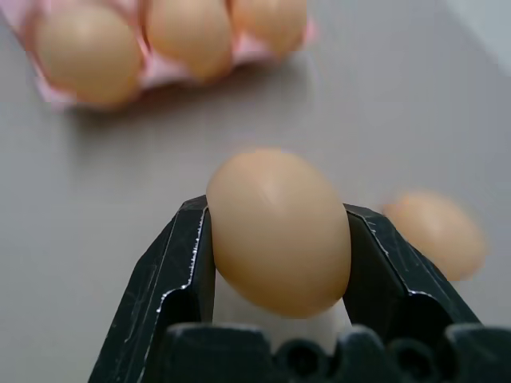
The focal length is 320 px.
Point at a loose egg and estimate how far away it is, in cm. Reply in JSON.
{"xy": [278, 230], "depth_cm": 7.2}
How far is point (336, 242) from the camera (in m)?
0.075
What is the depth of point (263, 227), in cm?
7.3
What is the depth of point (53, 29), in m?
0.117
